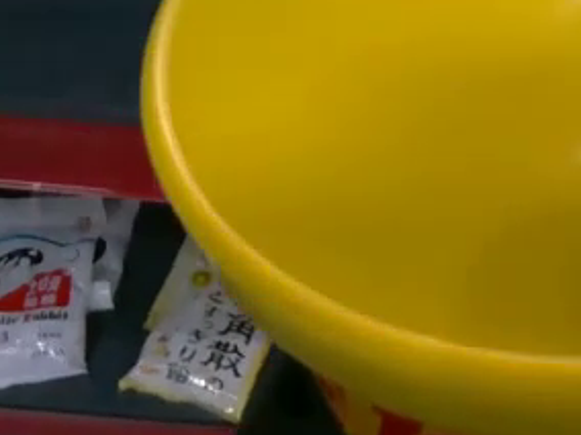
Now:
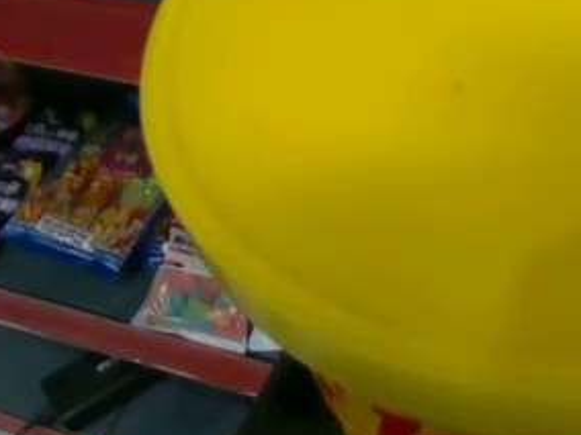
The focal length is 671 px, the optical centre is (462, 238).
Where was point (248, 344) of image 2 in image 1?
out of view
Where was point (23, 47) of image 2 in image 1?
out of view
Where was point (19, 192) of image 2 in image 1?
out of view
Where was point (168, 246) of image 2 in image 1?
out of view
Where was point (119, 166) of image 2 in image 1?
out of view
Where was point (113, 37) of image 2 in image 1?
out of view
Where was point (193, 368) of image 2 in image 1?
out of view
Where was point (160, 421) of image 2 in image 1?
out of view
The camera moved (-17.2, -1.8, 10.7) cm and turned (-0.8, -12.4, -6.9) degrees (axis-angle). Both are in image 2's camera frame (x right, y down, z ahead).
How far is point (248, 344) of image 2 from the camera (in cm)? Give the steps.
Same point in image 1: out of view, so can't triangulate
Estimated depth ≈ 67.6 cm
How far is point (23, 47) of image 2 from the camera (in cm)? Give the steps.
Same point in image 1: out of view, so can't triangulate
Estimated depth ≈ 34.1 cm
